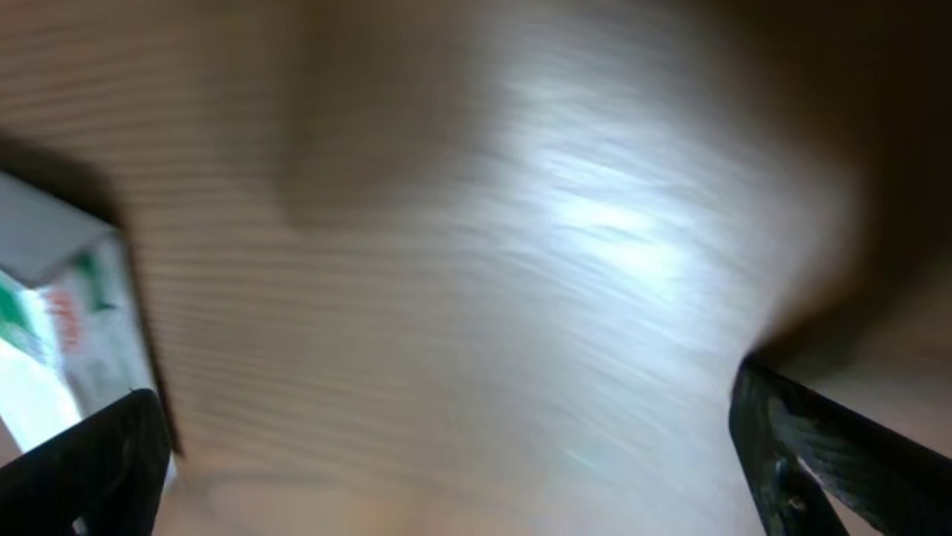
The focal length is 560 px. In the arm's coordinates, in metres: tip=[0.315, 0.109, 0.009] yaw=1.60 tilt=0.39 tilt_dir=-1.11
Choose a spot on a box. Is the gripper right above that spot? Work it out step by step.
Box: pixel (12, 260)
Spot straight below the gripper: (476, 334)
Offset right in the image ≈ -0.097 m
Offset up in the image ≈ 0.010 m
Image right, in the arm's axes = (cos(yaw), sin(yaw)) = (cos(1.60), sin(1.60)) = (-0.029, 1.000)
Image up, in the arm's axes = (-sin(yaw), cos(yaw)) = (-1.000, -0.029)
Move = offset right × image right + offset up × image up = -0.097 × (-0.029, 1.000) + 0.010 × (-1.000, -0.029) = (-0.007, -0.097) m
Target = tip + move = (0.315, 0.109) + (-0.007, -0.097) = (0.308, 0.012) m
Length of the move = √((-0.007)² + (-0.097)²) = 0.097 m
Lined up (within 0.02 m)? 0.097 ≥ 0.02, so no
